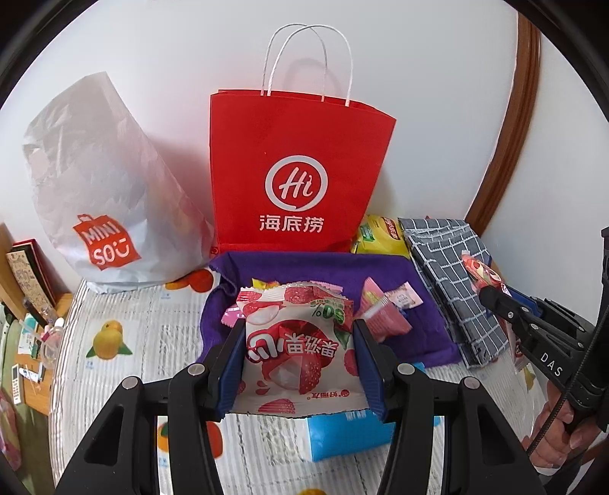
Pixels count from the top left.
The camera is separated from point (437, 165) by 18 inches.
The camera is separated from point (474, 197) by 21 inches.
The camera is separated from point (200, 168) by 14 inches.
